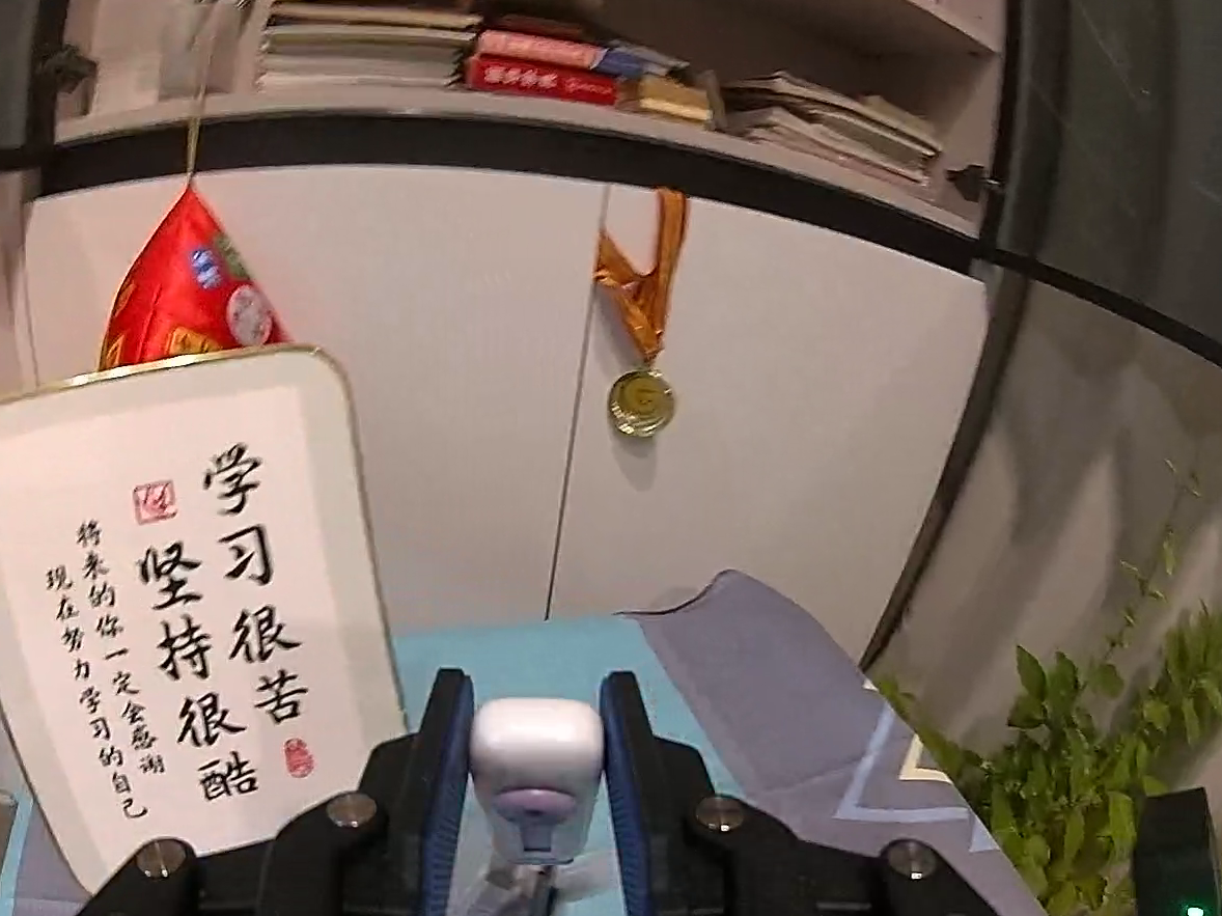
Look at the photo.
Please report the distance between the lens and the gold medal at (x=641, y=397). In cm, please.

57.9 centimeters

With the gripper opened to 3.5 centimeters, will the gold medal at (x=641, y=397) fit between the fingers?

No

